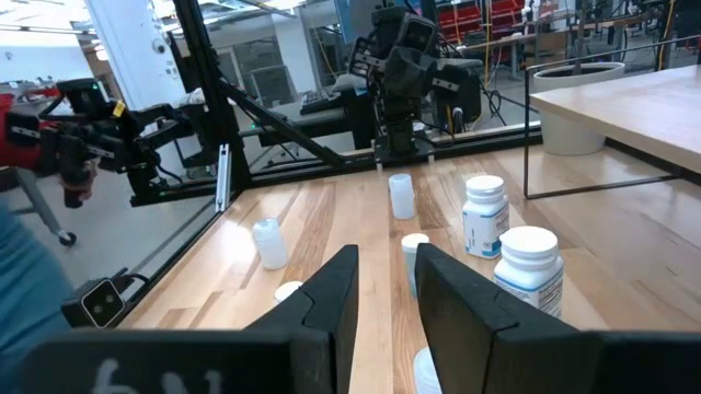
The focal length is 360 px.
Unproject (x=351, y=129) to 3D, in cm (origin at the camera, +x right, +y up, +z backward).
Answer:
(-1.6, 23.3, -116.4)

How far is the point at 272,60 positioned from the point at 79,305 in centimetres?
360.0

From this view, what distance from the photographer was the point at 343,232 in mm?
521

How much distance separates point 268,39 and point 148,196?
123.95 inches

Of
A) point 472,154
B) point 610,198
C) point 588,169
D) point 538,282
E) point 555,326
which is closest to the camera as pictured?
point 555,326

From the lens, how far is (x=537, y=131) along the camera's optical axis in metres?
0.751

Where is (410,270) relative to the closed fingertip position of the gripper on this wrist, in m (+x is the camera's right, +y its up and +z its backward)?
(0.043, -0.051, -0.243)

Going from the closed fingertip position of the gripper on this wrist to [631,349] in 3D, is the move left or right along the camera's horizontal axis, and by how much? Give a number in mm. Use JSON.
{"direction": "right", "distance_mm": 17}

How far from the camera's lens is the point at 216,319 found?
392 mm

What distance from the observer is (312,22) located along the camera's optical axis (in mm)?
3518

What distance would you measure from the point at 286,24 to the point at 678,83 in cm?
372.1

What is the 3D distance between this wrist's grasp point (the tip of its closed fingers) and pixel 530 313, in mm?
50

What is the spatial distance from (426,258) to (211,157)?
2.548ft

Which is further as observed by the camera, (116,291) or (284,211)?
(284,211)

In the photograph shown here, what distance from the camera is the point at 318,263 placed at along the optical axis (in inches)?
18.04

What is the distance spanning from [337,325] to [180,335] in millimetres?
30

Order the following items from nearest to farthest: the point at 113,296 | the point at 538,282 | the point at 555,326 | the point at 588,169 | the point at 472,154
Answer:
the point at 555,326
the point at 538,282
the point at 113,296
the point at 588,169
the point at 472,154

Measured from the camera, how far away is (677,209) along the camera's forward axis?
0.412 meters

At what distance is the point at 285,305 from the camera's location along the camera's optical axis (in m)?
0.066

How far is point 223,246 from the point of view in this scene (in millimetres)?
554

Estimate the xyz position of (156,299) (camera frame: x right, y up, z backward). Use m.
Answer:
(-0.257, -0.127, -0.452)

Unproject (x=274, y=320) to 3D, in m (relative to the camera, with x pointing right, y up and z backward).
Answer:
(-0.014, -0.021, -0.061)

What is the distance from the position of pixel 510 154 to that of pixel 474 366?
27.10 inches

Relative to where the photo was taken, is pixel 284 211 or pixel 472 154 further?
pixel 472 154

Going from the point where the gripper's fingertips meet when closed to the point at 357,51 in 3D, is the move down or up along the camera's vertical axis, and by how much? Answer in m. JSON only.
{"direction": "up", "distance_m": 0.244}

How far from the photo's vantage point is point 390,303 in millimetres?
362

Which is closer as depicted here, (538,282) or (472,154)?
(538,282)
